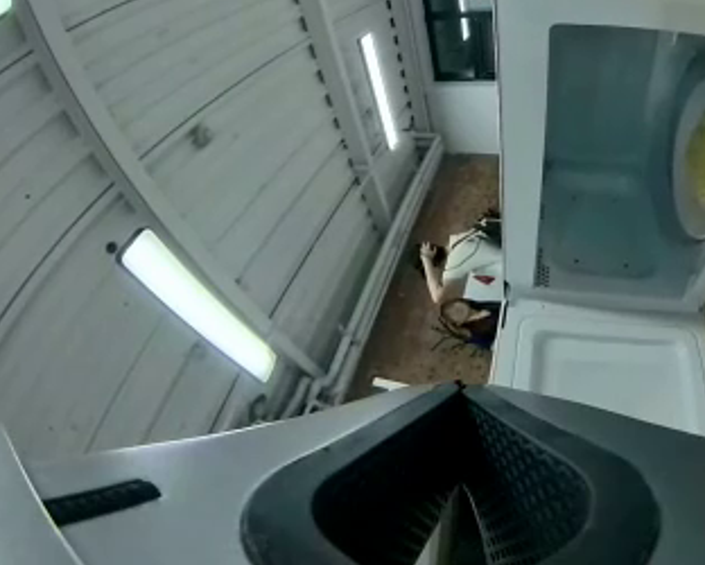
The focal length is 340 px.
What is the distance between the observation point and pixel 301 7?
81.57 inches

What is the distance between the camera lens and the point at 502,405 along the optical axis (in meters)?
0.092

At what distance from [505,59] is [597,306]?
27.5 cm

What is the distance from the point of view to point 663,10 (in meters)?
0.088

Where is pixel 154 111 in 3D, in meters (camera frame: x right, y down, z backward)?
(-1.021, -0.773, -1.549)

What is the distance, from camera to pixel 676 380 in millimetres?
237

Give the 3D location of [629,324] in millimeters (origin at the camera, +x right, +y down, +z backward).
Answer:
(273, 56, -277)

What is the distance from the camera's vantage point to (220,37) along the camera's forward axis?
1691 millimetres

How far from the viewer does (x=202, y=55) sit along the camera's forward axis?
164.7 cm

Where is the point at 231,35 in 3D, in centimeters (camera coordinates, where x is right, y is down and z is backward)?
(-80.6, -138.8, -174.5)

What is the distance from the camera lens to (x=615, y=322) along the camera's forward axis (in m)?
0.283

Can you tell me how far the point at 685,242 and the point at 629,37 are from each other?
24.8 cm

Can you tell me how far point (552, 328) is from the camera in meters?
0.308

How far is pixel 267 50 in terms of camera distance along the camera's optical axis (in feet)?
6.545
